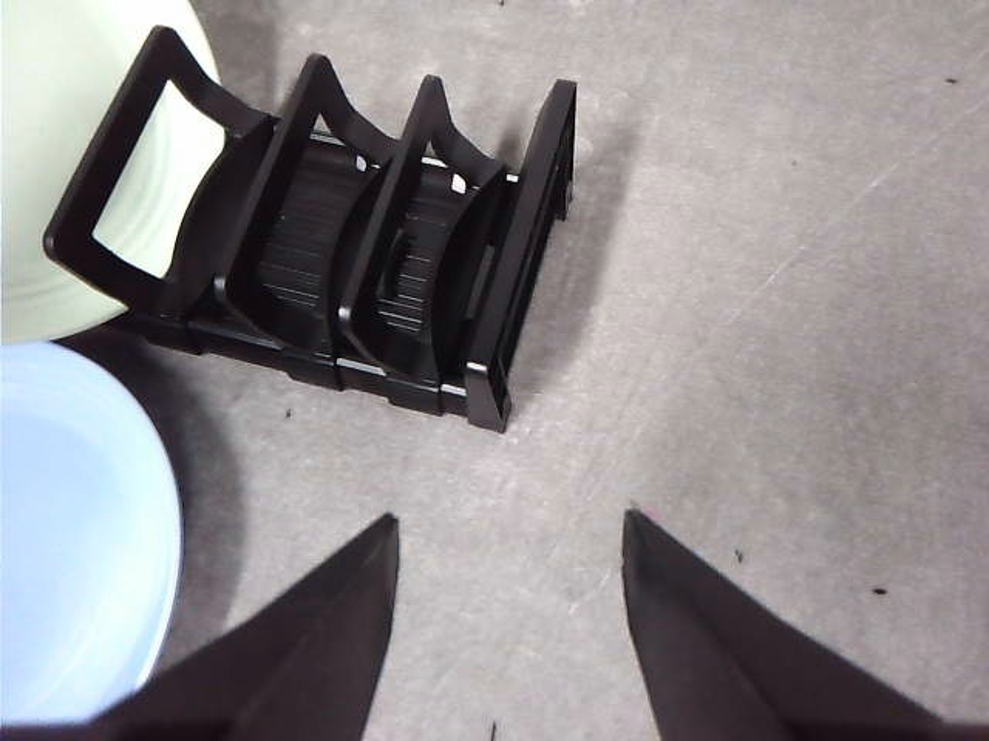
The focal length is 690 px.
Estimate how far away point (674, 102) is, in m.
0.34
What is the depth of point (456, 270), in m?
0.30
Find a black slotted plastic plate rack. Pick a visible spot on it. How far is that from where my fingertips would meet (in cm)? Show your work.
Where the fingertips would meet: at (512, 535), depth ≈ 12.3 cm
Black slotted plastic plate rack: at (376, 250), depth ≈ 24.1 cm
Ahead = object depth - fingertip depth = 24.1 - 12.3 = 11.8 cm
Right of the fingertips ≈ -4.6 cm
Down from the fingertips ≈ -7.0 cm
Straight-line distance = sqrt(ahead^2 + right^2 + down^2) = sqrt(11.8^2 + (-4.6)^2 + (-7.0)^2) = 14.5 cm
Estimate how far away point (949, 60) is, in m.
0.34
